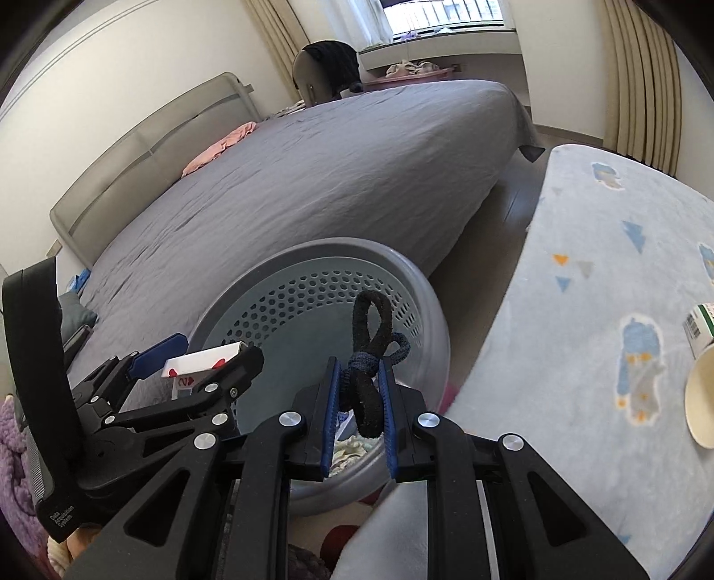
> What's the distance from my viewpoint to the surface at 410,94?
~0.692 meters
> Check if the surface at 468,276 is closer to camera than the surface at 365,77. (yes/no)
yes
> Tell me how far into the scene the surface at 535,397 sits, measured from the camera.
~0.139 meters
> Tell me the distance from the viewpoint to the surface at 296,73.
~1.283 meters
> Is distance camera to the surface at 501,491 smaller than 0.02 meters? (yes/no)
no
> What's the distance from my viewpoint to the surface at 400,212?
~0.438 meters
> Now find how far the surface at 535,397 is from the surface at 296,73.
~2.010 meters
